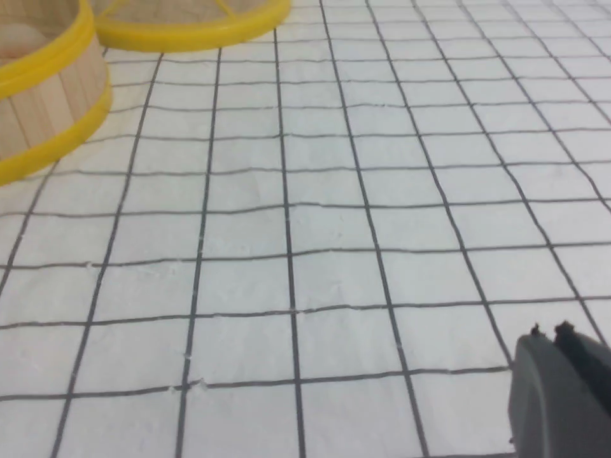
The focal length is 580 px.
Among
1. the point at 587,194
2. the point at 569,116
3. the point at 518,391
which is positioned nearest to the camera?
the point at 518,391

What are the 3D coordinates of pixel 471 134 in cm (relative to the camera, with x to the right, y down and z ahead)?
(11.7, -6.7, 40.5)

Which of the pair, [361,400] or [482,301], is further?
[482,301]

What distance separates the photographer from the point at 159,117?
423 millimetres

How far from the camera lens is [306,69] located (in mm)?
483

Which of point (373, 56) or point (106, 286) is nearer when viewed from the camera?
point (106, 286)

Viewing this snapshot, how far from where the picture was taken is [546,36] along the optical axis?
21.10 inches

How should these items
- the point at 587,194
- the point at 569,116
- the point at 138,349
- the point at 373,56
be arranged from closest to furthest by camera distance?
the point at 138,349
the point at 587,194
the point at 569,116
the point at 373,56

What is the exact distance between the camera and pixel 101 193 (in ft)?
1.160

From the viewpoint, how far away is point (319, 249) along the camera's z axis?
1.030 feet

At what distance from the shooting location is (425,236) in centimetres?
32.1

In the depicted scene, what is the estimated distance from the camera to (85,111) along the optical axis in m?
0.396

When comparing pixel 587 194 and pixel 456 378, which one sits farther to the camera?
pixel 587 194

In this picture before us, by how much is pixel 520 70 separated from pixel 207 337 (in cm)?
35.9

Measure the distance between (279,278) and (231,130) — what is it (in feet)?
0.502

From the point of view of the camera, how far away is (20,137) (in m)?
0.358

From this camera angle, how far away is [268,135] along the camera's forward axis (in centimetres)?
40.4

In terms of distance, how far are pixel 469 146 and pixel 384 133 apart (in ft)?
0.194

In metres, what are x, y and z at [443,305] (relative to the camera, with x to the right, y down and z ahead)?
(0.068, 0.038, 0.281)

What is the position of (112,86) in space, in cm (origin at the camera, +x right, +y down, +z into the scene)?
(-15.0, -11.1, 46.0)

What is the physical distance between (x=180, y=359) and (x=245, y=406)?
0.040m

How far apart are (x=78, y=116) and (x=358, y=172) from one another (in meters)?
0.188

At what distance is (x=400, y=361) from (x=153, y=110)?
10.86 inches
